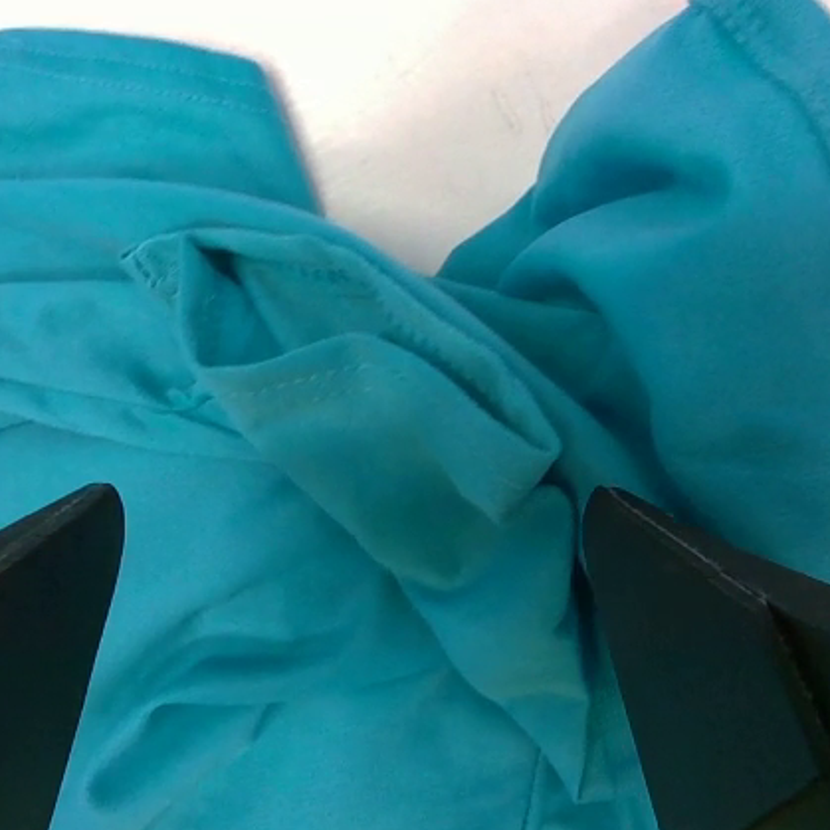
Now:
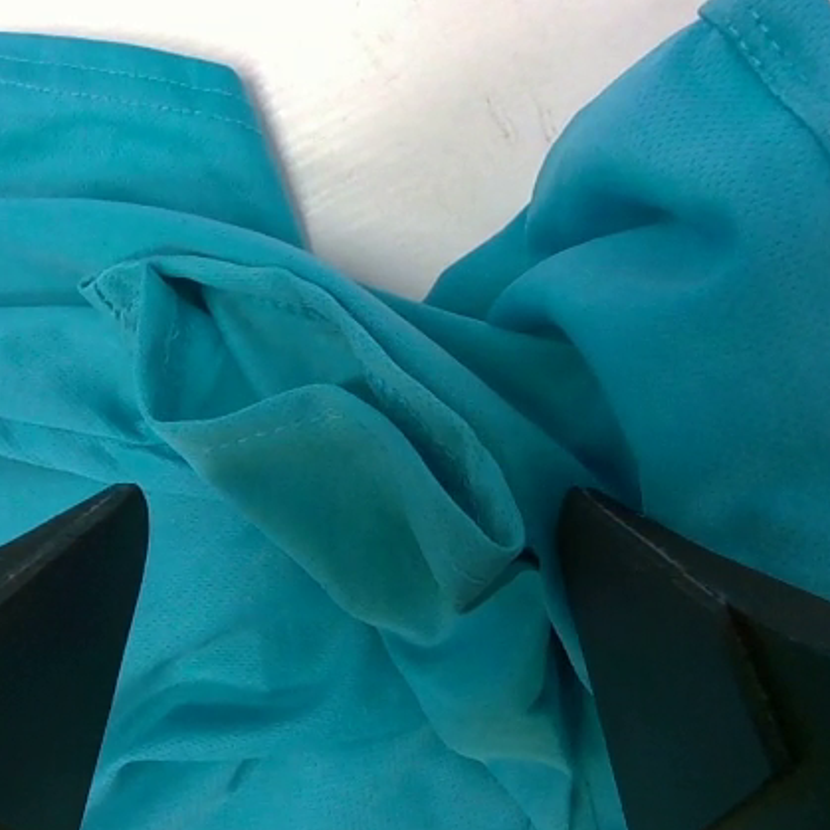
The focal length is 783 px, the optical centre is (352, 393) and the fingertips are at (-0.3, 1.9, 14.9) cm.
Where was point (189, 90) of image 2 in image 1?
[216, 81]
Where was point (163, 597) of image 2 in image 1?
[192, 550]
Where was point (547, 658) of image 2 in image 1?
[569, 587]
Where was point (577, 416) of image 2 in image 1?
[589, 368]
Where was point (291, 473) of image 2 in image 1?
[321, 422]
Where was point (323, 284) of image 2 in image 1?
[352, 246]
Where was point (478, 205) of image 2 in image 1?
[485, 189]
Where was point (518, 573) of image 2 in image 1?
[545, 497]
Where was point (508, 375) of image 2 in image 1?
[522, 333]
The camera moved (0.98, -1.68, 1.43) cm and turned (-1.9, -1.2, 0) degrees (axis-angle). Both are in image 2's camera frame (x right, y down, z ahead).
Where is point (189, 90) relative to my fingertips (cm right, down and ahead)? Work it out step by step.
In image 1: (216, 81)
Lens distortion: small
Without the rotation = (216, 81) rotated by (1.9, 1.2, 0) degrees = (231, 52)
Disparity in x = 231 - 189 = 42 px
Pixels from centre = 231 - 352 = -121 px
Depth = (focal length × move right - pixels from centre × move ahead) / disparity = (783 × 0.98 - (-121) × 1.43) / 42 = (767.34 - (-173.03)) / 42 = 940.37 / 42 = 22.4 cm
Right of the camera = (x - centre x) × depth / focal length = (189 - 352) × 22.4 / 783 = -4.7 cm
Down from the camera = (y - centre y) × depth / focal length = (90 - 393) × 22.4 / 783 = -8.7 cm
From the fingertips = (right, down, depth) - fingertips = (-4.7, -8.7, 22.4) - (-0.3, 1.9, 14.9) = (-4.4, -10.6, 7.5) cm
Between the fingers? no
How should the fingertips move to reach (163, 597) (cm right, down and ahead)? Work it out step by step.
In image 1: (192, 550)
Lens distortion: small
Without the rotation = (192, 550) rotated by (1.9, 1.2, 0) degrees = (210, 523)
Disparity in y = 523 - 597 = -74 px
Pixels from centre = 523 - 393 = 130 px
Depth = (focal length × move down - pixels from centre × move ahead) / disparity = (783 × (-1.68) - 130 × 1.43) / (-74) = (-1315.44 - 185.9) / (-74) = -1501.34 / (-74) = 20.3 cm
Right of the camera = (x - centre x) × depth / focal length = (163 - 352) × 20.3 / 783 = -4.9 cm
Down from the camera = (y - centre y) × depth / focal length = (597 - 393) × 20.3 / 783 = 5.3 cm
From the fingertips = (right, down, depth) - fingertips = (-4.9, 5.3, 20.3) - (-0.3, 1.9, 14.9) = (-4.6, 3.4, 5.4) cm
Between the fingers? no
